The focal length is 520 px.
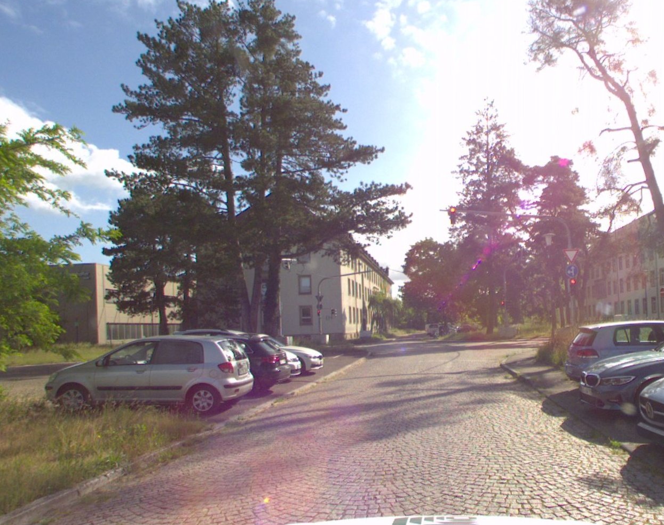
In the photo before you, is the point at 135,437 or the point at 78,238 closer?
the point at 135,437

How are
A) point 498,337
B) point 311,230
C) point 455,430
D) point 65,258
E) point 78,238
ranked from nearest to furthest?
point 455,430 < point 65,258 < point 78,238 < point 311,230 < point 498,337

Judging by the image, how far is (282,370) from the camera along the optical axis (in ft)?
43.1

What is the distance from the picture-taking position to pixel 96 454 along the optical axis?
6.89 metres

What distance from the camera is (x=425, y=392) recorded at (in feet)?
37.8

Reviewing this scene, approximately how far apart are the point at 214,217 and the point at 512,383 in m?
21.7

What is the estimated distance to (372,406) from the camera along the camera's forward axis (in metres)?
9.90

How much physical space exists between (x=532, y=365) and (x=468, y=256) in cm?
3431

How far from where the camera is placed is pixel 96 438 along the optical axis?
7394mm

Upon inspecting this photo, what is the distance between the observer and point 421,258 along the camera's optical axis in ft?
219

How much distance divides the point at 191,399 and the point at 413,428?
473 centimetres

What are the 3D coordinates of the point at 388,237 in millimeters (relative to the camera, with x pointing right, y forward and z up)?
(3724, 32147, 1467)

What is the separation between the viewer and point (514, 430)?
6.86m

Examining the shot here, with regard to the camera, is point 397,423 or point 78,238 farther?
point 78,238

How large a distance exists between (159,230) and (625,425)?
931 inches

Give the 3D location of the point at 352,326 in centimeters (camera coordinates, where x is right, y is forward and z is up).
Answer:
(301, 6560, -802)

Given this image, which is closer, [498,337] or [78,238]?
[78,238]

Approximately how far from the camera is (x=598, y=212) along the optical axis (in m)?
25.9

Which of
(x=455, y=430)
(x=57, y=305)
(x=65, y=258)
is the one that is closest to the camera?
(x=455, y=430)

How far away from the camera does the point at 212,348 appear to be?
10.5m

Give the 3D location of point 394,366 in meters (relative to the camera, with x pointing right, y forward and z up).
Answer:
(2.58, 20.16, -4.07)

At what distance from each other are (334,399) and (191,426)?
3689mm

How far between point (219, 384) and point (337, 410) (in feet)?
7.52
